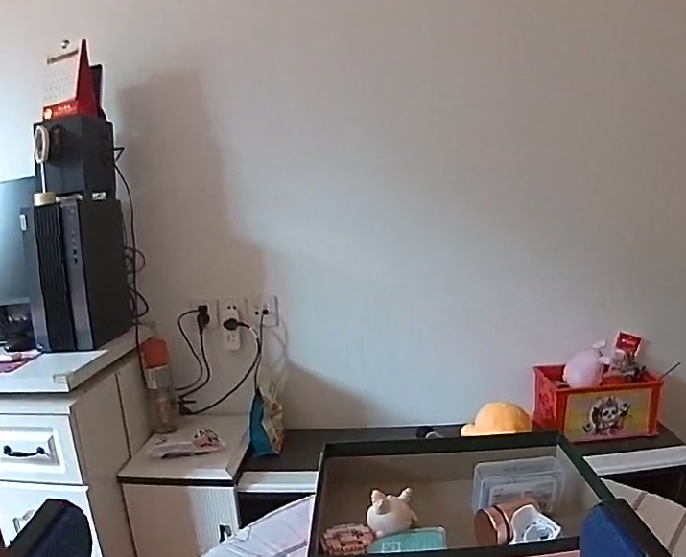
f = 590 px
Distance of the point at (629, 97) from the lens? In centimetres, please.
158.2 centimetres

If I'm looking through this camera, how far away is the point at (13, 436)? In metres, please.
1.149 metres

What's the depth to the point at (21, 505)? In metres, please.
1.178 metres

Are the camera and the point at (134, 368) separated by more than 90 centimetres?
Yes

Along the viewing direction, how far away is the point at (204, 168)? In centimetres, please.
163.6 centimetres

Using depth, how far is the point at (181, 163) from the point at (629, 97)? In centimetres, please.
134.4 centimetres

